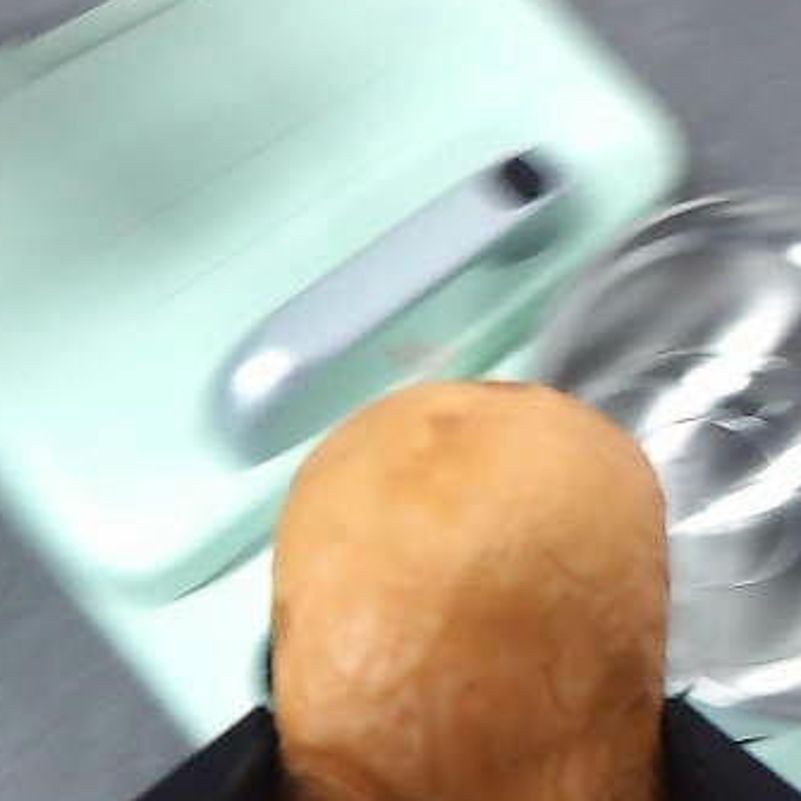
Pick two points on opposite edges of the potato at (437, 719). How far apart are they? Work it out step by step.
True size ≈ 4.1 cm
Edge pixels: (276, 719), (661, 719)
Size in the image = 661 - 276 = 385 px
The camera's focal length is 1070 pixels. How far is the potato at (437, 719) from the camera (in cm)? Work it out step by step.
Depth = focal length · true size / size in the image = 1070 · 4.1 / 385 = 11.4 cm
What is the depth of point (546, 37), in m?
0.398
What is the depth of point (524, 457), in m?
0.118
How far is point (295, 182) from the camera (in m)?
0.357
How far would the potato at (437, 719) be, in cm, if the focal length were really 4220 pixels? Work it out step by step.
Depth = focal length · true size / size in the image = 4220 · 4.1 / 385 = 44.9 cm
